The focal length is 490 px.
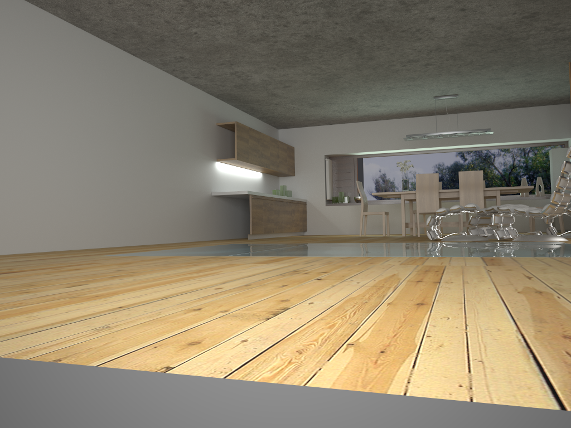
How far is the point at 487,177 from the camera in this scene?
33.7 feet

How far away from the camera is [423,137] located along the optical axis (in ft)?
28.6

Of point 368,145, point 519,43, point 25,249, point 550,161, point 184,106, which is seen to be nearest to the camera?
point 25,249

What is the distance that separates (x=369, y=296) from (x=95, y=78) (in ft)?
17.0

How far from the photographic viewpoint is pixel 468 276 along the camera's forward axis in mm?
1937

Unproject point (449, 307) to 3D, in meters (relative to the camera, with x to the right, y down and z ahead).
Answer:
(0.41, 0.27, 1.23)

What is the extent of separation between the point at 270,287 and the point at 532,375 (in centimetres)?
109

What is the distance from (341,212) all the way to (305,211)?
80 cm

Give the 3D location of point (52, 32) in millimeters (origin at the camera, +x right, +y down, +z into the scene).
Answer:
(-2410, -1726, 5117)

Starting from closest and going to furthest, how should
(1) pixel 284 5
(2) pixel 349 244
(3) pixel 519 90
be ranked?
(1) pixel 284 5, (2) pixel 349 244, (3) pixel 519 90

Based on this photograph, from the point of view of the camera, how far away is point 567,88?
27.5ft

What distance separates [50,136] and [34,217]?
0.85 meters

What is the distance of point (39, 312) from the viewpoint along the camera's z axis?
1261 mm

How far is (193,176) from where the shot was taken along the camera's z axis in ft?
25.3

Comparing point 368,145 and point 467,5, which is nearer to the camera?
point 467,5

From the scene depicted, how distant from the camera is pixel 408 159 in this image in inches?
426

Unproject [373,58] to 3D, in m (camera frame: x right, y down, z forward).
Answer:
(1.19, -1.90, 6.68)

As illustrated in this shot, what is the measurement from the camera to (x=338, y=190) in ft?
37.0

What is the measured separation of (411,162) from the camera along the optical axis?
10.8 metres

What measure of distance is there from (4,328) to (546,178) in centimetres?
1062

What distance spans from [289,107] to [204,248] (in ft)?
16.5

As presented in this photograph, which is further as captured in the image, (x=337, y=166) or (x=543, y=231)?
(x=337, y=166)

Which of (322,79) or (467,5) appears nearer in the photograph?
(467,5)
